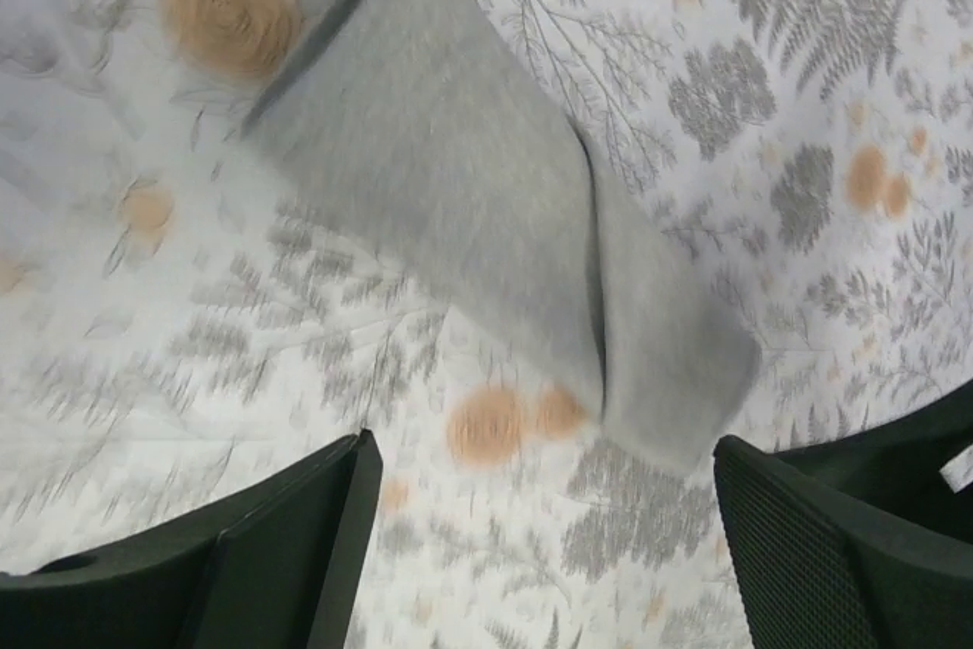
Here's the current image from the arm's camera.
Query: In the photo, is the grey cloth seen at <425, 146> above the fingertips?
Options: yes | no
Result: yes
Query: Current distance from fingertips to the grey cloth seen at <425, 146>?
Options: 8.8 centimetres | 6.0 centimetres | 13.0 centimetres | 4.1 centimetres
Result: 13.0 centimetres
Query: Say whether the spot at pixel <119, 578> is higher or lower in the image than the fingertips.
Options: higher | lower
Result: lower
